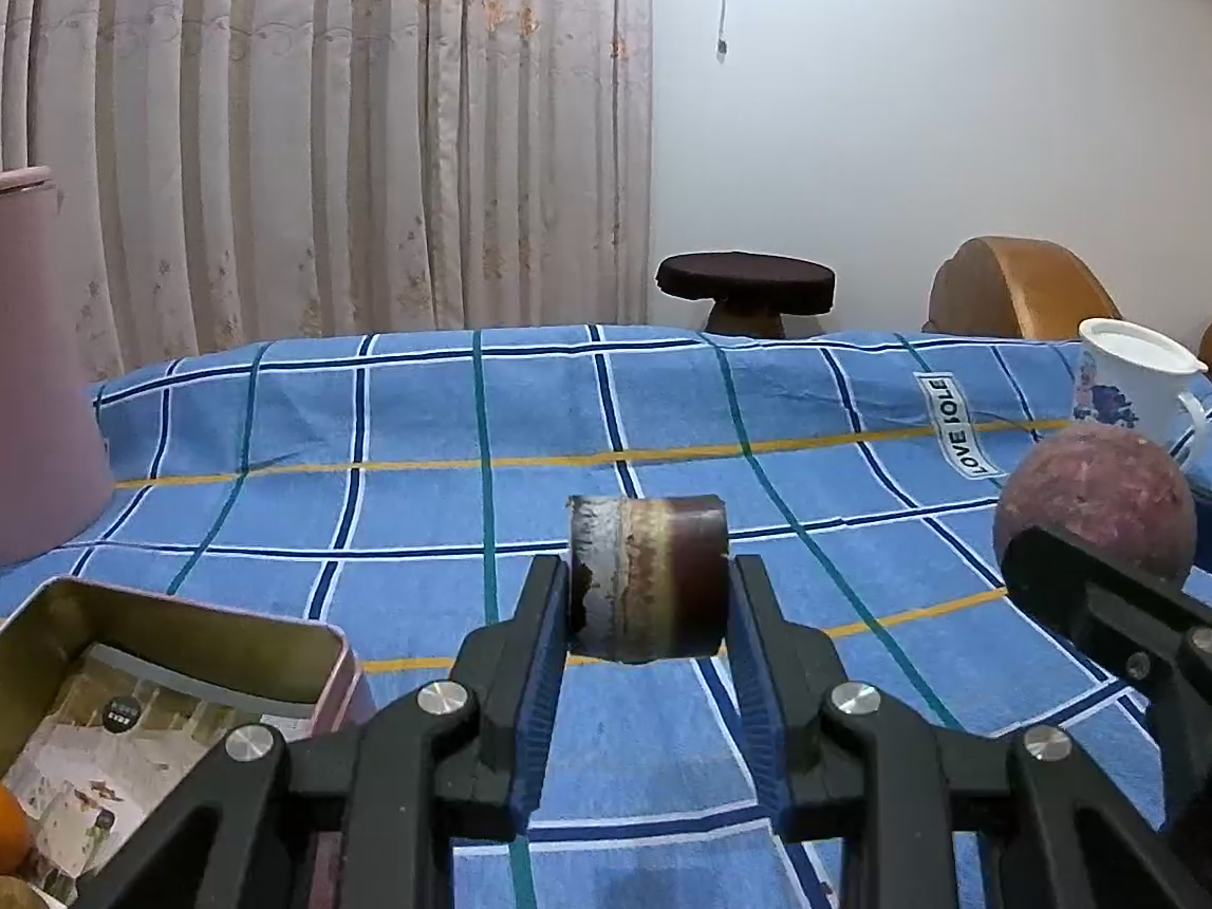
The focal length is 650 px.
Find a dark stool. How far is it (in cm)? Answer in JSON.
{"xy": [753, 286], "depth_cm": 204.9}
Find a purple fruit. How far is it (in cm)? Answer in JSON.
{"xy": [1112, 487], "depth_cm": 10.4}
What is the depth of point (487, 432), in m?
0.38
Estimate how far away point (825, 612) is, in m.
0.26
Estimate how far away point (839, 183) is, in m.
2.37
